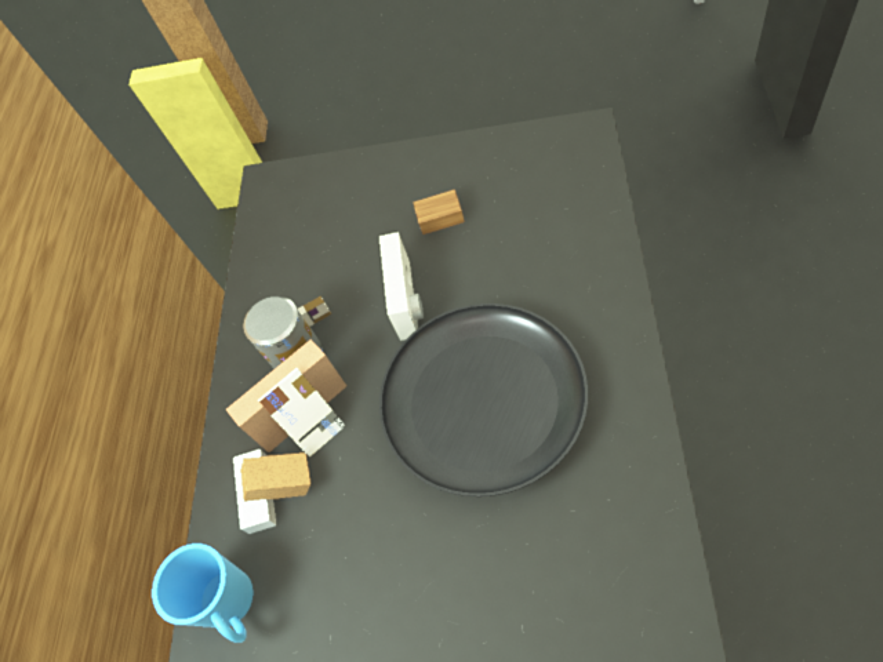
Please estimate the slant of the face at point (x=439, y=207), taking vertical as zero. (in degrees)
89
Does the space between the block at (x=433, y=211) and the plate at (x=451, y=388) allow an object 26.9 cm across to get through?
no
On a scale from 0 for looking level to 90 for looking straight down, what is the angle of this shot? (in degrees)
58
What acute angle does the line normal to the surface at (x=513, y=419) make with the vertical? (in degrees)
0
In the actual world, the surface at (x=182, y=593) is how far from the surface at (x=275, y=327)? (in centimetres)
33.7
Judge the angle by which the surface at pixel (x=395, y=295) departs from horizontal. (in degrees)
0
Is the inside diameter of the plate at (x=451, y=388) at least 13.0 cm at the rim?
yes
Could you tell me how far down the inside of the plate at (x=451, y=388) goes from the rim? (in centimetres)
2.4
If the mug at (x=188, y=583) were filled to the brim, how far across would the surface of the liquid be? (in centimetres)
7.6
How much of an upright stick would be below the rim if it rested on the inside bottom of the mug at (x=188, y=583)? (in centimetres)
9.1
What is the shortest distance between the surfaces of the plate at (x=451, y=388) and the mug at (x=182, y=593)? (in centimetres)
22.8
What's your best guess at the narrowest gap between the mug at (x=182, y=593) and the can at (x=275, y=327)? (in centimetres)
25.2
